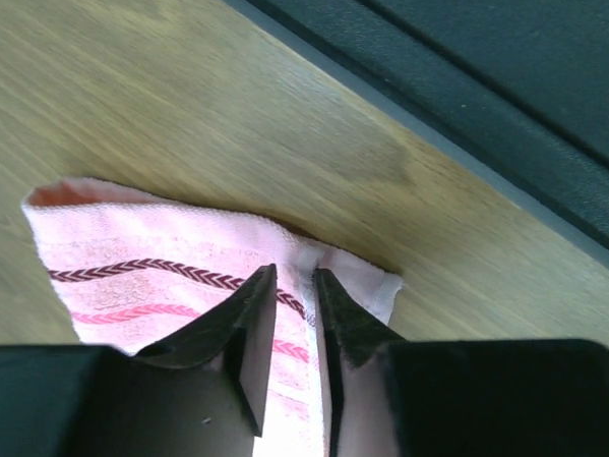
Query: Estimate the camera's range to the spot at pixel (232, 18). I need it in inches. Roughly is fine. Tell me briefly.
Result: Approximately 5 inches.
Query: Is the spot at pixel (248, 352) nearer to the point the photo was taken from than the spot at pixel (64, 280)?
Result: yes
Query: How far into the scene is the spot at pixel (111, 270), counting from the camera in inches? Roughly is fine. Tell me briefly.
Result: Around 8 inches.
